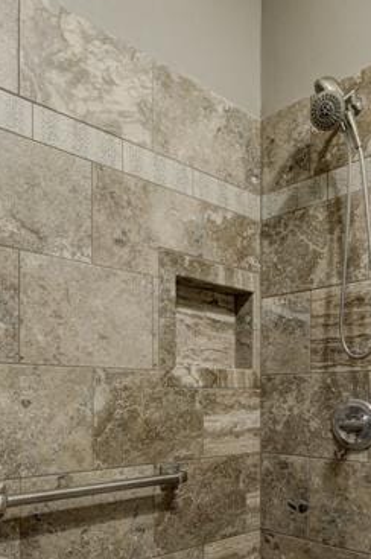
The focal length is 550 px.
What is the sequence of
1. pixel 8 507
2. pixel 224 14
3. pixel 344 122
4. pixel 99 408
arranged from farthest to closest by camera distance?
pixel 224 14 → pixel 344 122 → pixel 99 408 → pixel 8 507

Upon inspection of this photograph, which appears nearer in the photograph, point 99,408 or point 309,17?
point 99,408

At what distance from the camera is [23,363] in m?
1.35

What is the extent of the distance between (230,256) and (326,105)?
1.76 feet

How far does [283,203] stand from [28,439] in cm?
122

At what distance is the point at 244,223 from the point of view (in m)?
2.03

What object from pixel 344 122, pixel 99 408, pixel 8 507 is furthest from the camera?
pixel 344 122

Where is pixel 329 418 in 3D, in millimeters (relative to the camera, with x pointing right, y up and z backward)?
(473, -458, -1752)

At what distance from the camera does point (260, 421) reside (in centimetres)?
195

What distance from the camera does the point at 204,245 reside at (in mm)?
1867

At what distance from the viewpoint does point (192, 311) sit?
1895 mm

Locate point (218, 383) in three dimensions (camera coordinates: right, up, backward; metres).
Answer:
(0.11, -0.36, -1.84)

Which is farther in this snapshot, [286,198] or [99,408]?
[286,198]

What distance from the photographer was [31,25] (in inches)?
60.6

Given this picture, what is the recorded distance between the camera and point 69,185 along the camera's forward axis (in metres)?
1.53

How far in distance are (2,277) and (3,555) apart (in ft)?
2.20

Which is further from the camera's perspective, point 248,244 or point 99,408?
point 248,244

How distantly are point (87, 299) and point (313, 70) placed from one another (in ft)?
3.78

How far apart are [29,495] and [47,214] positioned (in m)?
0.71

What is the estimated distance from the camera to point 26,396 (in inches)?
52.9

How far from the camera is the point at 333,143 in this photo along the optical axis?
76.1 inches

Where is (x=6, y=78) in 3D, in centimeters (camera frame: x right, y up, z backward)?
(-43, 47, -147)

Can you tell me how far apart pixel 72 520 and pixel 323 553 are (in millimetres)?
860
